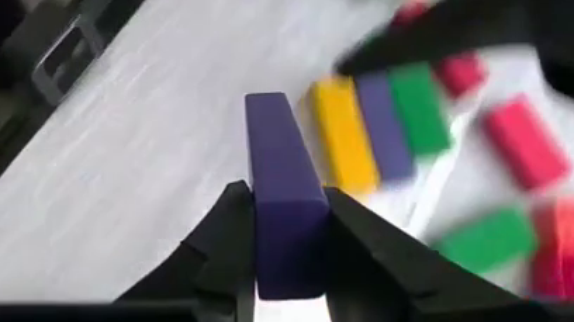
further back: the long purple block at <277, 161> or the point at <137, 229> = point at <137, 229>
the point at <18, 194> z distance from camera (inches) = 10.4
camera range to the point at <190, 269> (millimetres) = 66
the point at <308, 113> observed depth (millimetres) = 314
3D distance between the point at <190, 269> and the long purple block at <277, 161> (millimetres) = 49
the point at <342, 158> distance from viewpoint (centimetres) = 29.4
